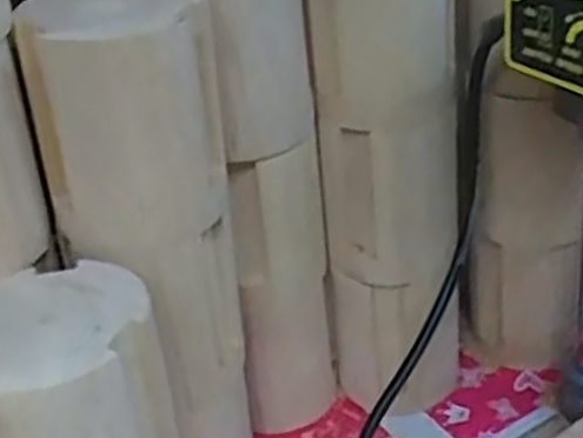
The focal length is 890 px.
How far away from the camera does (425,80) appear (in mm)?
445

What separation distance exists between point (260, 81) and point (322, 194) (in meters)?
0.09

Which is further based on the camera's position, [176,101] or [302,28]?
[302,28]

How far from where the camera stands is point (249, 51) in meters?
0.41

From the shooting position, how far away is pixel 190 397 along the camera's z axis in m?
0.44

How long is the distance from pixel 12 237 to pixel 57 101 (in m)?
0.06

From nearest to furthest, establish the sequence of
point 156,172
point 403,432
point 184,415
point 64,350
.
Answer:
point 64,350, point 156,172, point 184,415, point 403,432

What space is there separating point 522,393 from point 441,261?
0.13 metres

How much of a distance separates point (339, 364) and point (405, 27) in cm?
23.2

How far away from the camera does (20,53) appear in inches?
14.21

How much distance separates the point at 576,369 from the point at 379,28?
24.3cm

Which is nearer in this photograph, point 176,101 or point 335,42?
point 176,101

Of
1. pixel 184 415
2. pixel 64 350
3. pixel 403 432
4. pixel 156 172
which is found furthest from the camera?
pixel 403 432

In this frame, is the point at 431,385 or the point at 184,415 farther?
the point at 431,385

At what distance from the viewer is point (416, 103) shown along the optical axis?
1.475 feet

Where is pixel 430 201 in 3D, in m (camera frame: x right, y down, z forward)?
(0.075, -0.009, 0.474)

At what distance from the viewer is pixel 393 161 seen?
1.527 ft

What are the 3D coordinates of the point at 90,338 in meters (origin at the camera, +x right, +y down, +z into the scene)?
(-0.075, 0.044, 0.338)

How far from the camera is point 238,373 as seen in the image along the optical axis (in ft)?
1.52

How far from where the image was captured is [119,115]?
354 mm

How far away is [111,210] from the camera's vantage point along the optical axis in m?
0.38

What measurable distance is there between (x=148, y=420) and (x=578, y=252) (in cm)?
28.6

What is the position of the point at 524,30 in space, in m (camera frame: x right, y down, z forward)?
(0.096, -0.078, 0.358)
